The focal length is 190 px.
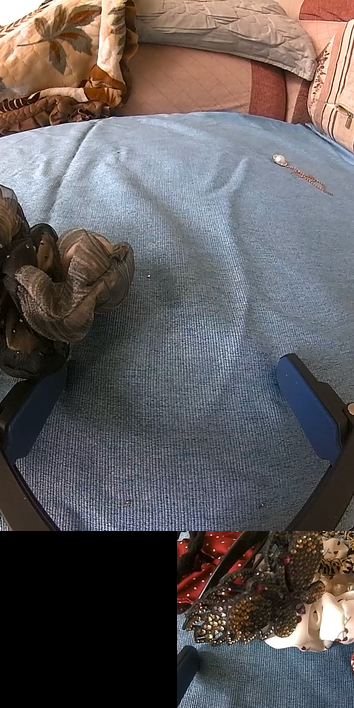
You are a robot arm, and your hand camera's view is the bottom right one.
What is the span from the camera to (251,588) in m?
0.07

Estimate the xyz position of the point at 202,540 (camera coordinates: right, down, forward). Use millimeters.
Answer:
(-41, -48, 106)

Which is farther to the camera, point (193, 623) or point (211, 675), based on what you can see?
point (211, 675)

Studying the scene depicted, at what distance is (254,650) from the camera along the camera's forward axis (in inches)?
4.44

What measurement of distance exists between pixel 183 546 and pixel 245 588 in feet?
0.24

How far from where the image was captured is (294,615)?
0.09 meters

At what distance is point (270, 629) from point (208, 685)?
5.4 cm

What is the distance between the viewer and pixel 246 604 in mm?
72

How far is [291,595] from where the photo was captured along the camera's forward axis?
8.1 centimetres

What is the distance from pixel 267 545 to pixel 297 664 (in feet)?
0.22

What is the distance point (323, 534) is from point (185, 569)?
101 millimetres

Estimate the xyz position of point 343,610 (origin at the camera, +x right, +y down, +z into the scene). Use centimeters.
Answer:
(3.7, -0.4, 8.5)

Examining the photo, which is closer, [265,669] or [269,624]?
[269,624]

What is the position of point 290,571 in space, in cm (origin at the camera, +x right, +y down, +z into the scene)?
(1.0, -1.9, 7.4)

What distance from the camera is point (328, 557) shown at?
0.359ft

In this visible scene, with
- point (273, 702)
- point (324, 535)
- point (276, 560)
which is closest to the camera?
point (276, 560)

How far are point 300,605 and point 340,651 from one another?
0.04 m

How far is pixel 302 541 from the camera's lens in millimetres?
67

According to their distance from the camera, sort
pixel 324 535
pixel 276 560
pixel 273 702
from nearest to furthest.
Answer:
pixel 276 560 < pixel 273 702 < pixel 324 535

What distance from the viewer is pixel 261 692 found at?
0.10 metres

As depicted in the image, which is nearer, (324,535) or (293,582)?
(293,582)

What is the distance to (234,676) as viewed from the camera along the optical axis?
10.7cm

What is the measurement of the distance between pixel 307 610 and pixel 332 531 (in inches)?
2.99
